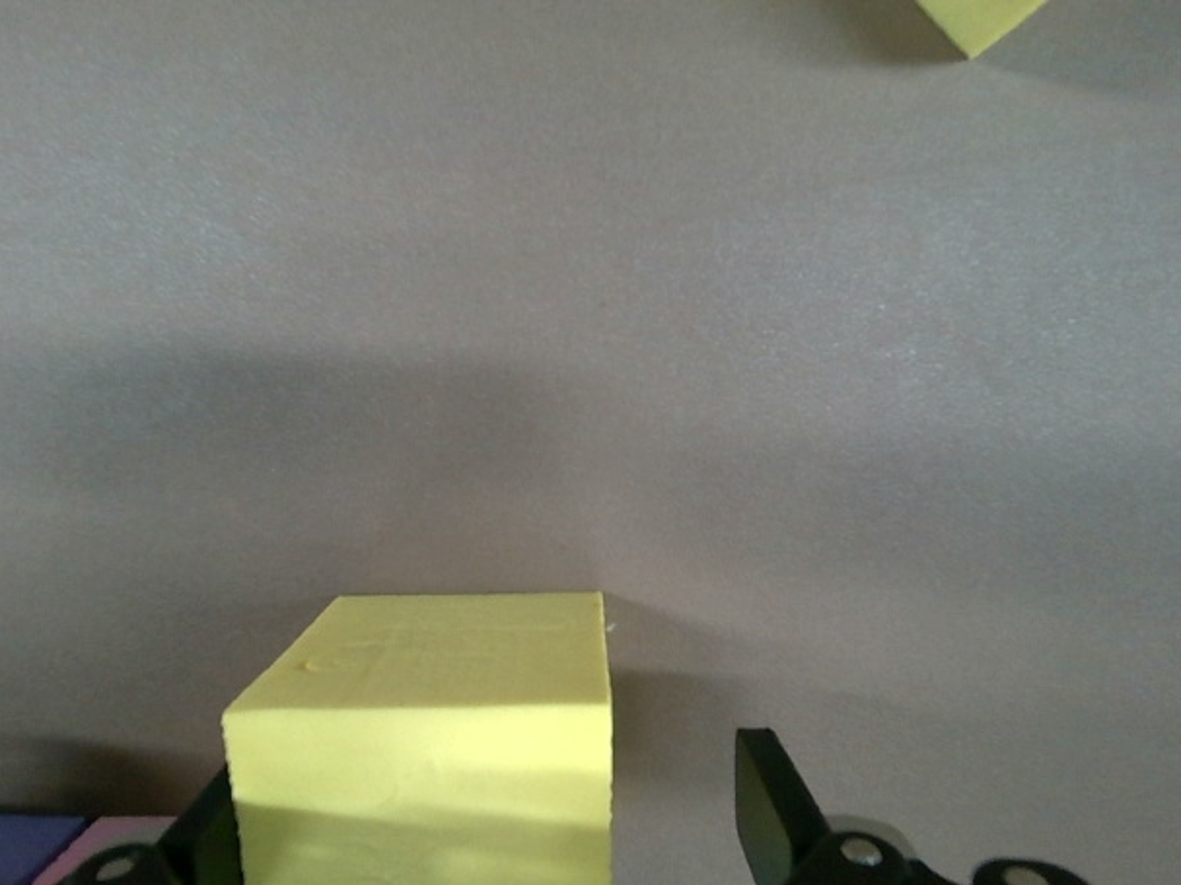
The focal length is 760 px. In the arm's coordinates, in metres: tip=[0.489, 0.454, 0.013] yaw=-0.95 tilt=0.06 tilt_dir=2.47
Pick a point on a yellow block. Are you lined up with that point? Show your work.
Yellow block: pixel (434, 757)
Where the gripper would land: (513, 743)
Offset right in the picture: about -0.006 m
Offset up in the picture: about 0.023 m
Picture right, in the arm's axes = (cos(yaw), sin(yaw)) = (cos(-0.95), sin(-0.95)) = (0.582, -0.813)
Picture up, in the arm's axes = (-sin(yaw), cos(yaw)) = (0.813, 0.582)
Move = offset right * picture right + offset up * picture up = -0.006 * (0.582, -0.813) + 0.023 * (0.813, 0.582) = (0.015, 0.018) m
Goal = tip + move = (0.489, 0.454) + (0.015, 0.018) = (0.504, 0.472) m
Length of the move = sqrt(0.015^2 + 0.018^2) = 0.023 m
Lined up (within 0.02 m)? 0.023 >= 0.02, so no
